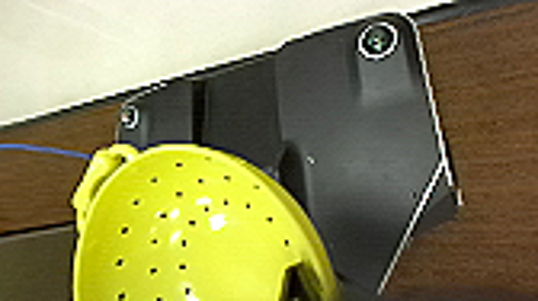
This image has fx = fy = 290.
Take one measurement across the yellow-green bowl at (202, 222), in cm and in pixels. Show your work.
Actual span ≈ 11.9 cm
Endpoints: (78, 222), (309, 222)
Span in the image = 309 − 78 = 231 px
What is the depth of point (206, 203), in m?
0.160
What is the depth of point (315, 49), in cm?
47.8
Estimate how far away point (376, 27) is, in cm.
43.1
